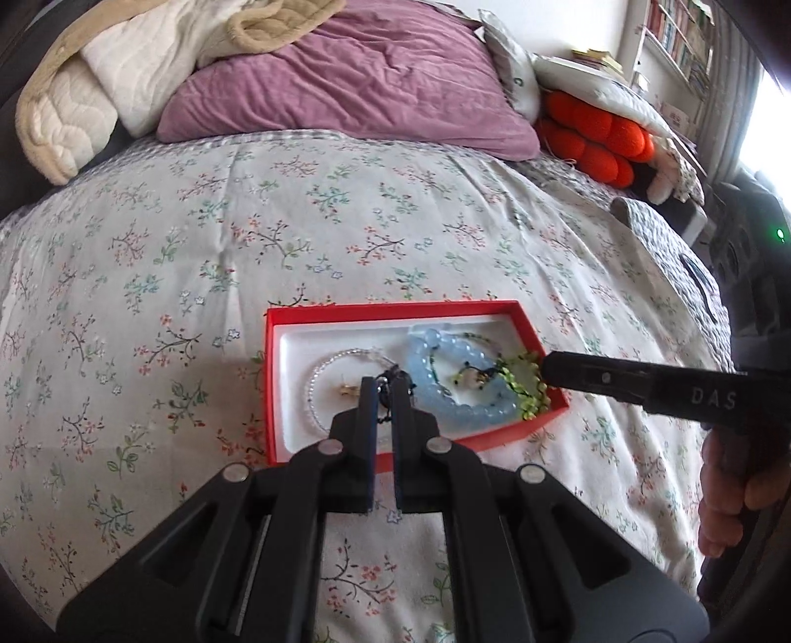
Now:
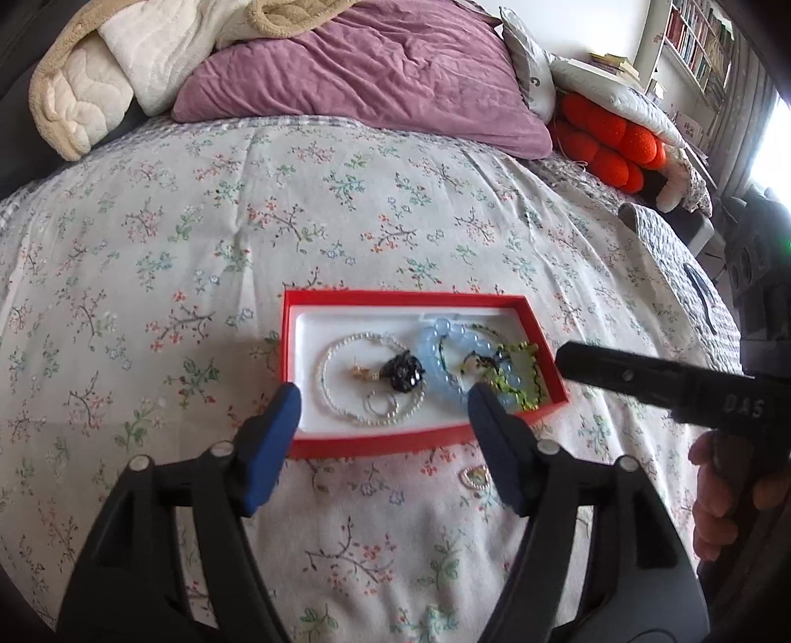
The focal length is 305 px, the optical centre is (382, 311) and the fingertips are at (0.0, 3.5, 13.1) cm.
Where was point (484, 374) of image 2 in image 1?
[481, 384]
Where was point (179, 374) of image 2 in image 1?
[168, 398]
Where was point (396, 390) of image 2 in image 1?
[385, 406]
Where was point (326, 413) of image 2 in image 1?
[314, 433]
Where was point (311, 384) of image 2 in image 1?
[298, 404]
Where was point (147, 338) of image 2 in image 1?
[135, 362]
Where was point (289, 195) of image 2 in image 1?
[273, 211]
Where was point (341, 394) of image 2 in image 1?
[329, 413]
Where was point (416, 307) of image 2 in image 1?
[404, 319]
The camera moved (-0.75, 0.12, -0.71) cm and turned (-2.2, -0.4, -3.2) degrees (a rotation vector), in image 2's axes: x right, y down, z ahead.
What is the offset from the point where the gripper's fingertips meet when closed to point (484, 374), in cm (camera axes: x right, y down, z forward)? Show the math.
Match in image 1: (481, 384)
Lens distortion: small
With the camera's turn undone = (481, 384) rotated by (2.2, 0.4, 3.2) degrees = (479, 377)
Parallax in x = 479 - 484 = -5 px, too small to triangulate
Depth by eye ≈ 18.8 cm
Right of the camera ≈ 6.7 cm
Down from the camera ≈ 4.1 cm
From the fingertips = (right, down, depth) - fingertips = (6.7, 4.1, 18.8) - (0.0, 3.5, 13.1) = (6.7, 0.6, 5.7) cm
Between the fingers? no
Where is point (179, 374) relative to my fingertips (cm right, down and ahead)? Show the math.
Match in image 1: (168, 398)
Lens distortion: too large to triangulate
Depth by eye ≈ 17.6 cm
Right of the camera ≈ -14.3 cm
Down from the camera ≈ 4.4 cm
From the fingertips = (right, down, depth) - fingertips = (-14.3, 4.4, 17.6) - (0.0, 3.5, 13.1) = (-14.3, 0.9, 4.5) cm
Between the fingers? no
